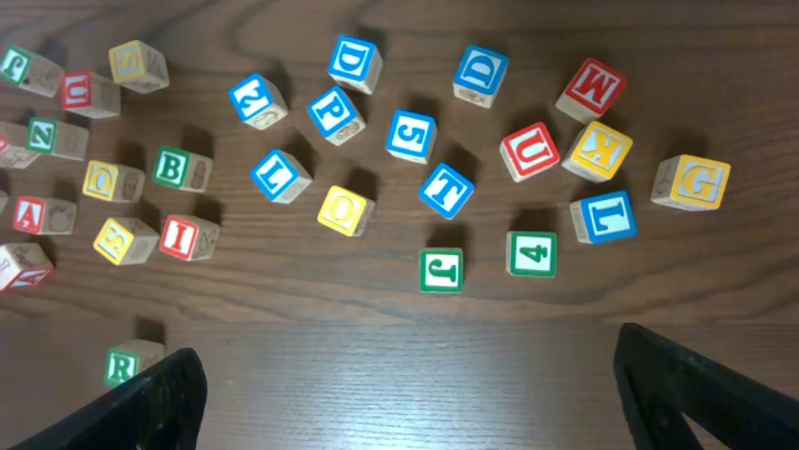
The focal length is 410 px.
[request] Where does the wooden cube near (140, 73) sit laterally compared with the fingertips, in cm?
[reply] Probably 21.2cm left.
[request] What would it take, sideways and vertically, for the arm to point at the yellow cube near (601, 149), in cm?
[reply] About 13.7cm right and 0.4cm up.
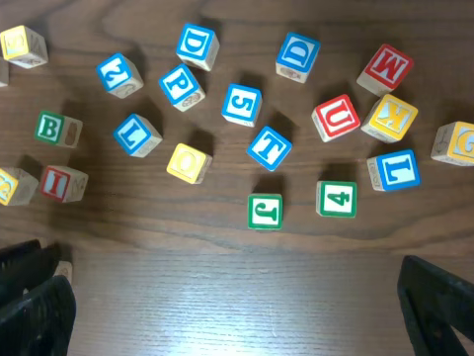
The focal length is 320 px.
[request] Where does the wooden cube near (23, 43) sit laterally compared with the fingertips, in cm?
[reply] Probably 20.9cm left.
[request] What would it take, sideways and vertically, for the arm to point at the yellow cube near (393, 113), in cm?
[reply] About 14.1cm right and 0.8cm up.
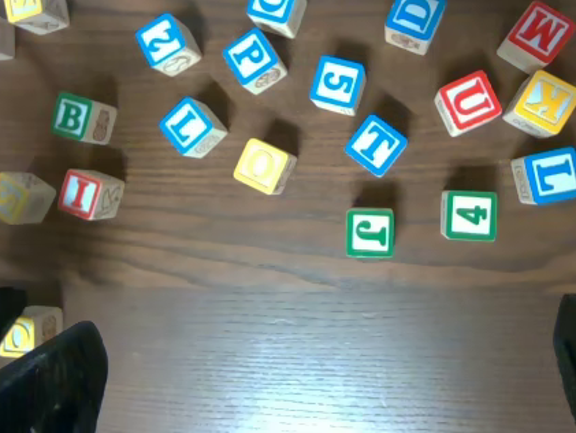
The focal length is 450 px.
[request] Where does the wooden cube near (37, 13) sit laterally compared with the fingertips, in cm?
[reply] Probably 20.7cm left.
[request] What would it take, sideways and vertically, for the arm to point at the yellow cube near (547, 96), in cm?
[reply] About 14.1cm right and 0.8cm up.
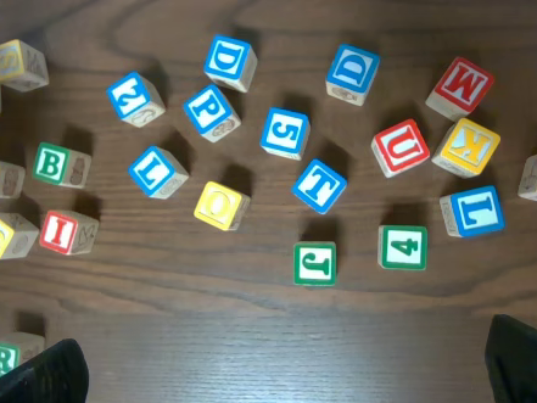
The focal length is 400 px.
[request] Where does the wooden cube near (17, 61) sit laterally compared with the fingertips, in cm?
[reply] Probably 21.7cm left.
